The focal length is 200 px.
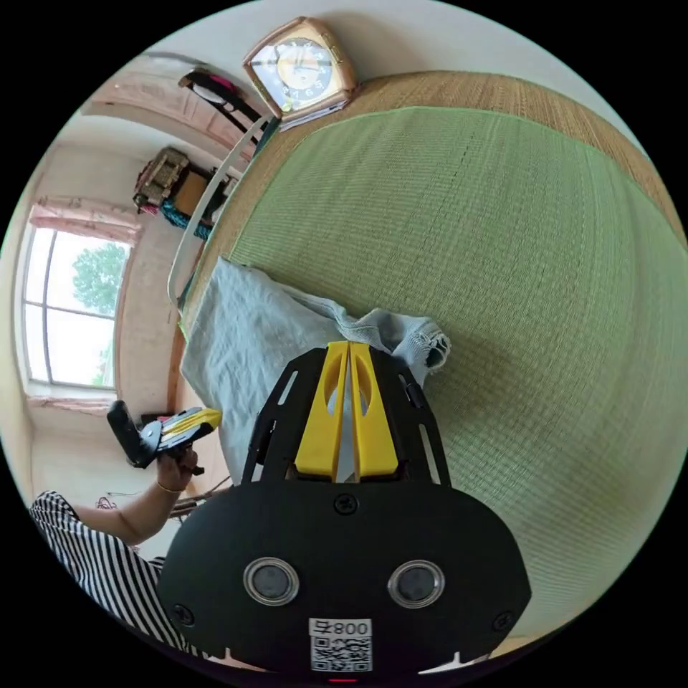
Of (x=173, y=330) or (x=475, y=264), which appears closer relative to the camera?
(x=475, y=264)

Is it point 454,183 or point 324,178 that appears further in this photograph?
point 324,178

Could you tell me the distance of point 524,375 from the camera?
0.531ft

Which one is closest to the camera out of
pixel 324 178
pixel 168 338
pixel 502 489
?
pixel 502 489

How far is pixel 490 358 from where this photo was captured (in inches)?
7.28

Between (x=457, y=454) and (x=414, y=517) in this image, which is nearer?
(x=414, y=517)

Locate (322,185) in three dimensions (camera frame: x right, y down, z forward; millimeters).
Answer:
(-54, -355, 354)

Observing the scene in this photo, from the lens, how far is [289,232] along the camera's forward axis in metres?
0.386

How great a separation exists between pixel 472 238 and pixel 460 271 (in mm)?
52

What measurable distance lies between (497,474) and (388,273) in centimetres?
28.5

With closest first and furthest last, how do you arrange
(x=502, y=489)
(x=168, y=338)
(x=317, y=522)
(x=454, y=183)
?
(x=317, y=522), (x=502, y=489), (x=454, y=183), (x=168, y=338)

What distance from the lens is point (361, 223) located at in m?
0.293

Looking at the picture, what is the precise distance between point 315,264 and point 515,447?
15.37 inches

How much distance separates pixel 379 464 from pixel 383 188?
380mm

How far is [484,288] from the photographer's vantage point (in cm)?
19.6

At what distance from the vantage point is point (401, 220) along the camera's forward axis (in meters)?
0.256

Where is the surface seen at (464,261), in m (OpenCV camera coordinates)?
(0.145, -0.108, 0.210)

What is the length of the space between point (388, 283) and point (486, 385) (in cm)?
17.5

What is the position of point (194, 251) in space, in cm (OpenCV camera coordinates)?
(-240.4, -153.9, 242.3)

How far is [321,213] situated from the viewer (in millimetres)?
344

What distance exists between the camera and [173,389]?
2937 mm

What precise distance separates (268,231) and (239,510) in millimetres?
546

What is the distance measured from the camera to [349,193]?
31.2cm
